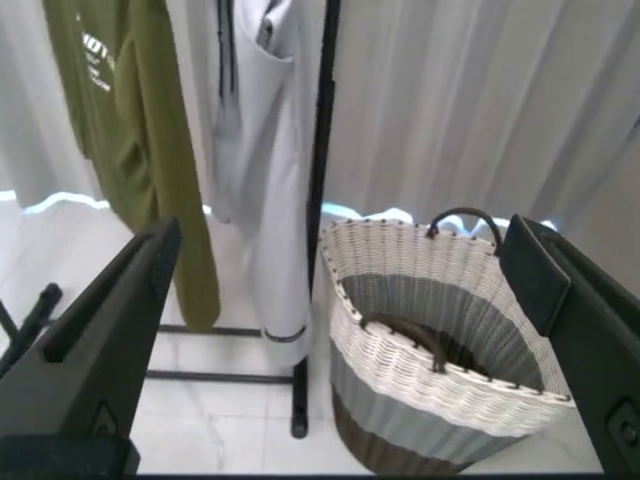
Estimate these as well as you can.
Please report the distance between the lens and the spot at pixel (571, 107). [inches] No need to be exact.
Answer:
About 55 inches.
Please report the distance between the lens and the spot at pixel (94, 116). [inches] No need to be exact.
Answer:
About 27 inches.
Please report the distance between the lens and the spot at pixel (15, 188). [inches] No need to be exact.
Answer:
About 58 inches.
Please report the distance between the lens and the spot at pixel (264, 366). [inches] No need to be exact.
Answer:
About 44 inches.
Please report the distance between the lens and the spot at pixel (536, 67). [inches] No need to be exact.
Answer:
About 50 inches.
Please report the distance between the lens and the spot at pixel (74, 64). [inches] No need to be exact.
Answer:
About 27 inches.
